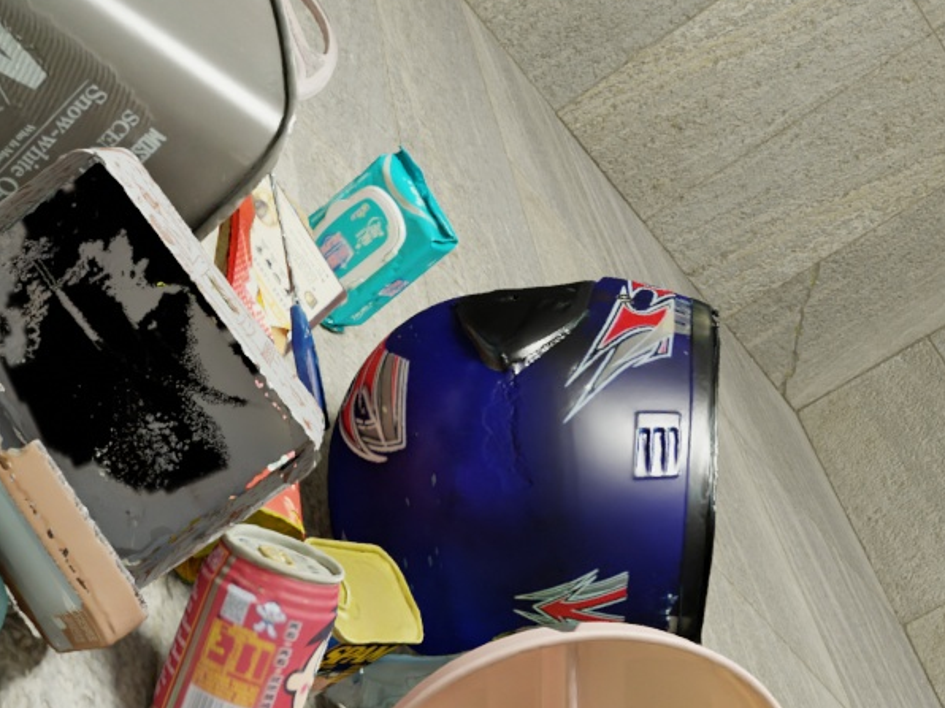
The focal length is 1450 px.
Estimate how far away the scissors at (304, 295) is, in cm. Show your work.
Edges: (274, 178), (325, 414)
Actual size across the line of sight ≈ 15.1 cm
Size in pixels = sqrt((325 - 274)^2 + (414 - 178)^2) = 241 px
Distance = focal length * actual size / size in pixels = 1450 * 15.1 / 241 = 90.9 cm
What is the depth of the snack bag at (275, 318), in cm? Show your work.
Edges: (234, 213), (194, 578)
Actual size across the line of sight ≈ 20.3 cm
Size in pixels = sqrt((234 - 194)^2 + (578 - 213)^2) = 367 px
Distance = focal length * actual size / size in pixels = 1450 * 20.3 / 367 = 80.2 cm
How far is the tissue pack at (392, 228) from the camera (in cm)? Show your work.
Edges: (321, 327), (449, 221)
Actual size across the line of sight ≈ 13.1 cm
Size in pixels = sqrt((449 - 321)^2 + (327 - 221)^2) = 166 px
Distance = focal length * actual size / size in pixels = 1450 * 13.1 / 166 = 114.4 cm
